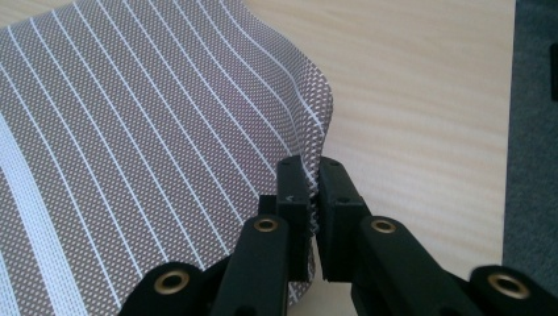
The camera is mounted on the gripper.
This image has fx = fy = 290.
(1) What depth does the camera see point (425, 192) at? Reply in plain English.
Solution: The picture puts point (425, 192) at a depth of 15.3 centimeters.
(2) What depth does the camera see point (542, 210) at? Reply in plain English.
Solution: The picture puts point (542, 210) at a depth of 83.5 centimeters.
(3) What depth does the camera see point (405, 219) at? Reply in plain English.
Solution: The picture puts point (405, 219) at a depth of 14.6 centimeters.
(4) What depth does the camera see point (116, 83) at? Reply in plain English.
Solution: The picture puts point (116, 83) at a depth of 15.2 centimeters.
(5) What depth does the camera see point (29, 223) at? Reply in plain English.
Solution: The picture puts point (29, 223) at a depth of 10.1 centimeters.
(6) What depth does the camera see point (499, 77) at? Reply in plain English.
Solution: The picture puts point (499, 77) at a depth of 19.0 centimeters.
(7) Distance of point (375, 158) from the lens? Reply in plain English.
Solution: Point (375, 158) has a depth from the camera of 16.1 centimeters.
